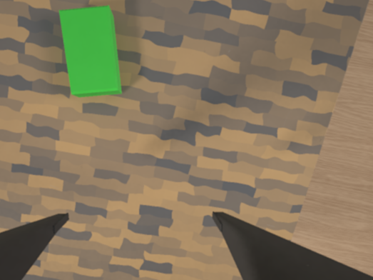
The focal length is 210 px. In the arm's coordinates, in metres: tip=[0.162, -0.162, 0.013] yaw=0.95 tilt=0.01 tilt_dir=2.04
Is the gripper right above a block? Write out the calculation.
Block: pixel (90, 51)
Where the gripper would land: (145, 192)
Gap right in the image ~ -0.031 m
Gap up in the image ~ 0.102 m
Image right, in the arm's axes = (cos(yaw), sin(yaw)) = (cos(0.95), sin(0.95)) = (0.582, 0.813)
Image up, in the arm's axes = (-sin(yaw), cos(yaw)) = (-0.813, 0.582)
Move = gap right * image right + gap up * image up = -0.031 * (0.582, 0.813) + 0.102 * (-0.813, 0.582) = (-0.101, 0.034) m
Target = tip + move = (0.162, -0.162) + (-0.101, 0.034) = (0.061, -0.128) m
Length of the move = sqrt((-0.101)**2 + 0.034**2) = 0.107 m
Lined up (within 0.02 m)? 0.107 >= 0.02, so no
